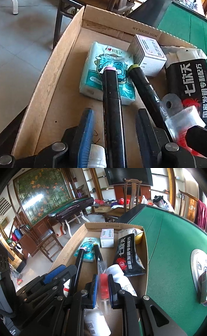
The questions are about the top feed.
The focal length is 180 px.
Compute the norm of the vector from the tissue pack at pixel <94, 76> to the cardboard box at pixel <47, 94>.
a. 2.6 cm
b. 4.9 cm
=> b. 4.9 cm
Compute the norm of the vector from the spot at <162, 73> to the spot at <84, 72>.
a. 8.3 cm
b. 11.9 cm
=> b. 11.9 cm
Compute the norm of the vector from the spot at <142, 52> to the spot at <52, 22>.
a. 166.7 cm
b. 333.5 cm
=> a. 166.7 cm
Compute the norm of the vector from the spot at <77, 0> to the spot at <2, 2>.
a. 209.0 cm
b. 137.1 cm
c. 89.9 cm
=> b. 137.1 cm
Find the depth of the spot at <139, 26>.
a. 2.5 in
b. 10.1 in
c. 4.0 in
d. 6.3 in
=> b. 10.1 in
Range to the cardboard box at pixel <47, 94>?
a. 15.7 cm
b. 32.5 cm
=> a. 15.7 cm
